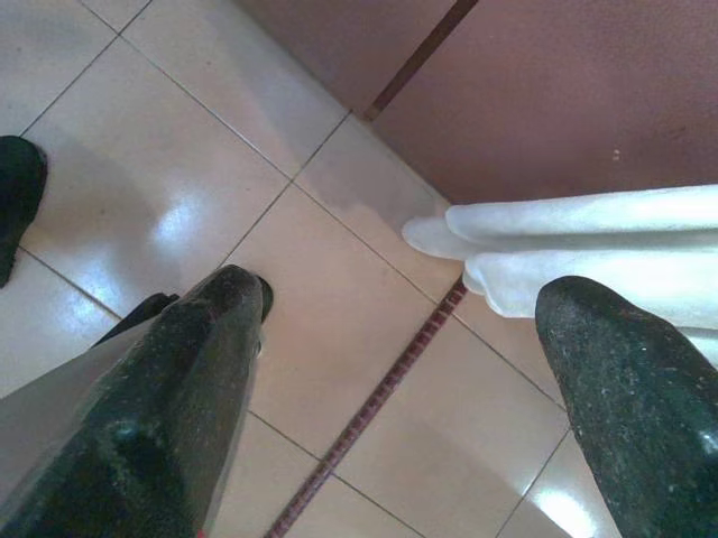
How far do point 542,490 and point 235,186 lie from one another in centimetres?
68.8

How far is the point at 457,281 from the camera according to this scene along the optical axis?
0.70 meters

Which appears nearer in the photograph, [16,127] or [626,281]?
[626,281]

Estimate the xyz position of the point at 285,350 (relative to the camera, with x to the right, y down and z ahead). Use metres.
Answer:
(-0.109, 0.127, 0.656)

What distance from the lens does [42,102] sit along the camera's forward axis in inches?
23.25

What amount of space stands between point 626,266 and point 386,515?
57.5cm

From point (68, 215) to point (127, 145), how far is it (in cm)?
12.2

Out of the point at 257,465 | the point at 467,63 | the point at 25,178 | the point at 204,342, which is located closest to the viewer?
the point at 204,342

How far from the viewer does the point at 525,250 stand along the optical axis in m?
0.38

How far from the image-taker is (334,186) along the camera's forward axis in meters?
0.66

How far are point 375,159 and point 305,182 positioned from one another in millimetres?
108

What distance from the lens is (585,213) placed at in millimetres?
319

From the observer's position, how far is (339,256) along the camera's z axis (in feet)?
2.20

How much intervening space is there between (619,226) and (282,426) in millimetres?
534

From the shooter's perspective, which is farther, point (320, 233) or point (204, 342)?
point (320, 233)

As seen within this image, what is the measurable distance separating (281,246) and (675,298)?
19.74 inches

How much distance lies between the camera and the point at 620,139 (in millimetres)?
334

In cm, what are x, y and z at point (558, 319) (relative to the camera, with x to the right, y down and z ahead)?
(4.0, 1.2, 9.2)

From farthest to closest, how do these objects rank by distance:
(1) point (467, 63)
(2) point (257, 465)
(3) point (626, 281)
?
(2) point (257, 465) > (1) point (467, 63) > (3) point (626, 281)

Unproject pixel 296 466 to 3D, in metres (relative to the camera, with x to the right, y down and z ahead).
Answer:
(-0.095, 0.302, 0.666)

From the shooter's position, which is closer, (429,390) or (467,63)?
(467,63)

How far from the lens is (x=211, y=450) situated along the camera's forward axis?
0.236ft

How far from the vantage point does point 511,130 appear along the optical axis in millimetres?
421
